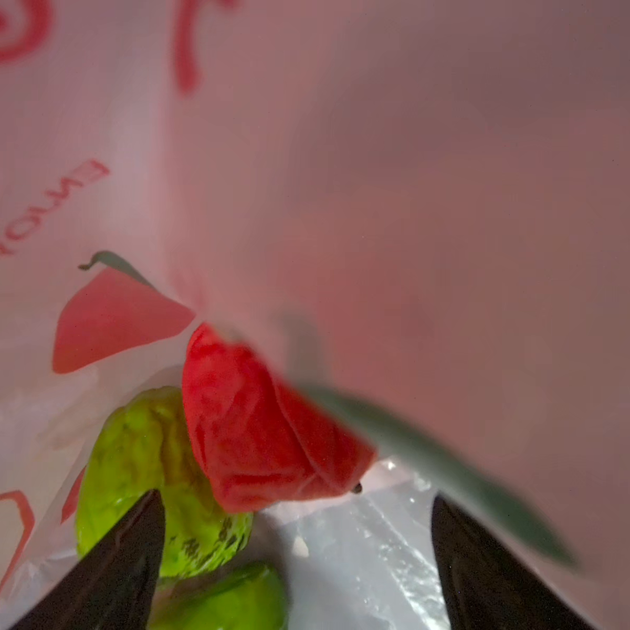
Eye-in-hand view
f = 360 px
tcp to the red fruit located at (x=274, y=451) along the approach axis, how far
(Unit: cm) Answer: 1.1 cm
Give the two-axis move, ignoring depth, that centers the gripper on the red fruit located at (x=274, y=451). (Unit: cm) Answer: left: 0.5 cm, up: 0.8 cm
